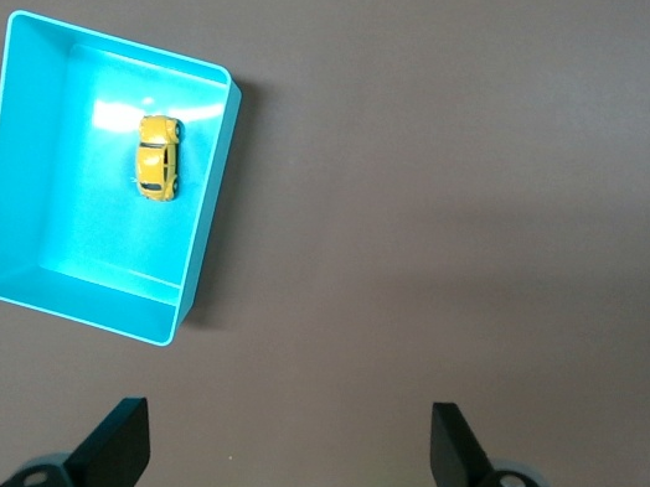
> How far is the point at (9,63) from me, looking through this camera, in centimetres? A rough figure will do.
51 cm
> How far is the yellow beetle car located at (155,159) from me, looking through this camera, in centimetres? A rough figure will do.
58 cm
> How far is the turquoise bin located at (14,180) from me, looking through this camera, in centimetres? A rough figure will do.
56 cm
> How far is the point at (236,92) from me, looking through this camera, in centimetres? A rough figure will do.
55 cm
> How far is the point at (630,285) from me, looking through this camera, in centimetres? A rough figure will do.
62 cm
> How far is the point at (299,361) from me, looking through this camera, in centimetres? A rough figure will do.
66 cm
